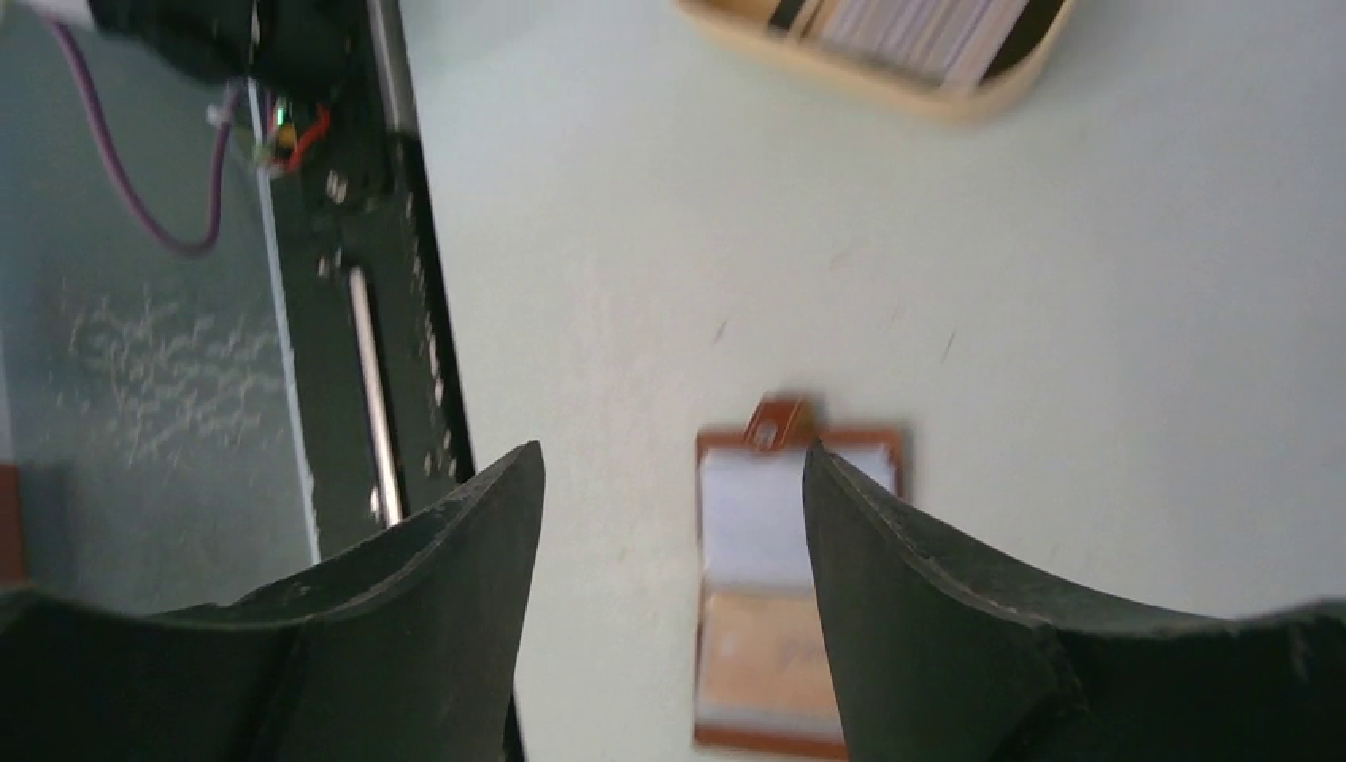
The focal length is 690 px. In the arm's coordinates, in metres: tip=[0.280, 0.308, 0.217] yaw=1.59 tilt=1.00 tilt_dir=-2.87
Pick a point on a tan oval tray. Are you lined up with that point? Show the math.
Tan oval tray: pixel (862, 75)
Where the gripper would land, going straight down: (823, 437)
Gap right in the image ≈ 0.027 m
Gap up in the image ≈ 0.159 m
Image right, in the arm's axes = (cos(yaw), sin(yaw)) = (cos(1.59), sin(1.59)) = (-0.019, 1.000)
Image up, in the arm's axes = (-sin(yaw), cos(yaw)) = (-1.000, -0.019)
Move = gap right · image right + gap up · image up = 0.027 · (-0.019, 1.000) + 0.159 · (-1.000, -0.019) = (-0.160, 0.024) m
Target = tip + move = (0.280, 0.308) + (-0.160, 0.024) = (0.120, 0.332) m
Length of the move = √((-0.160)² + 0.024²) = 0.162 m
Lined up (within 0.02 m)? 0.162 ≥ 0.02, so no
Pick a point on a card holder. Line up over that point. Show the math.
Card holder: pixel (764, 678)
Where the gripper would land, going straight down: (823, 437)
Gap right in the image ≈ -0.025 m
Gap up in the image ≈ -0.114 m
Image right, in the arm's axes = (cos(yaw), sin(yaw)) = (cos(1.59), sin(1.59)) = (-0.019, 1.000)
Image up, in the arm's axes = (-sin(yaw), cos(yaw)) = (-1.000, -0.019)
Move = gap right · image right + gap up · image up = -0.025 · (-0.019, 1.000) + (-0.114) · (-1.000, -0.019) = (0.114, -0.023) m
Target = tip + move = (0.280, 0.308) + (0.114, -0.023) = (0.394, 0.285) m
Length of the move = √(0.114² + (-0.023)²) = 0.116 m
Lined up before moving (within 0.02 m)? 0.116 ≥ 0.02, so no
